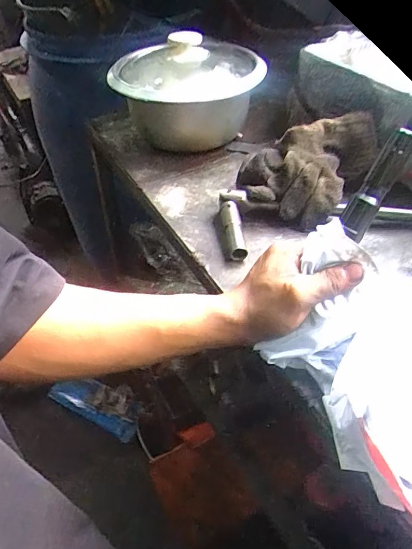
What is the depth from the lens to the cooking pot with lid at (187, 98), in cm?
60.6
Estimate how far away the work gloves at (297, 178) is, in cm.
50.3
